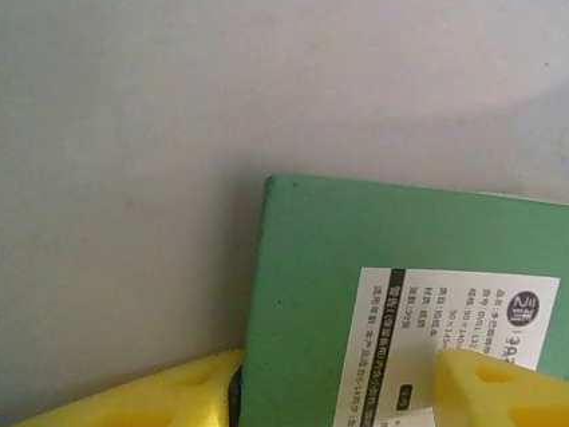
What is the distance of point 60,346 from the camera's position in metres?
0.077

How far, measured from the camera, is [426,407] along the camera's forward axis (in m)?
0.092

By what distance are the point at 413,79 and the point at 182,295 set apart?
5.4cm

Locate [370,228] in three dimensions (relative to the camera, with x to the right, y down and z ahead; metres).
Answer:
(0.013, 0.002, 0.080)

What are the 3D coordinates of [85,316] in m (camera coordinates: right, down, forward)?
(-0.028, 0.014, 0.077)

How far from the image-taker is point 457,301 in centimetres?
8.8

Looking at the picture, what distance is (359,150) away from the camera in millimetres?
91

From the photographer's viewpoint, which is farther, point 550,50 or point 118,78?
point 550,50

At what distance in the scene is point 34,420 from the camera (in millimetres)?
73

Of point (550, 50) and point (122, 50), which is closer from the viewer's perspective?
point (122, 50)

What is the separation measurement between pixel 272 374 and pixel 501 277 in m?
0.042

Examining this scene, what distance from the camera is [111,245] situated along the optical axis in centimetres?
7.6

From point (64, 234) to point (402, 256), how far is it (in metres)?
0.049

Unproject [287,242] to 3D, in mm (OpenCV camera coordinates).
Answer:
(1, 4, 77)

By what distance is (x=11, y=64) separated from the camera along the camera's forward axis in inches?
2.55

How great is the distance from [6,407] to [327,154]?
0.192 feet

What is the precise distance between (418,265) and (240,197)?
3.1 centimetres

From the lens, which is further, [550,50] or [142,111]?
[550,50]

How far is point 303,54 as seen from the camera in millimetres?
81

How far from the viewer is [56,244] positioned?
0.073 metres

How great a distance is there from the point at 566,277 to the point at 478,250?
0.86 inches
